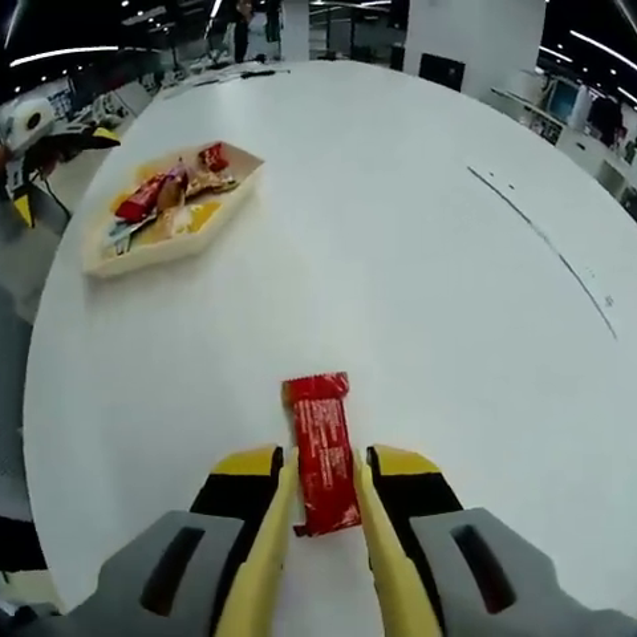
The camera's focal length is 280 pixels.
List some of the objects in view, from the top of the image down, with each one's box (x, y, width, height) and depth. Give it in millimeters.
red snack packet: [199, 142, 31, 31]; 272 mm
white snack tray: [84, 142, 180, 135]; 257 mm
red snack packet: [114, 174, 53, 49]; 215 mm
red snack packet: [283, 373, 78, 163]; 131 mm

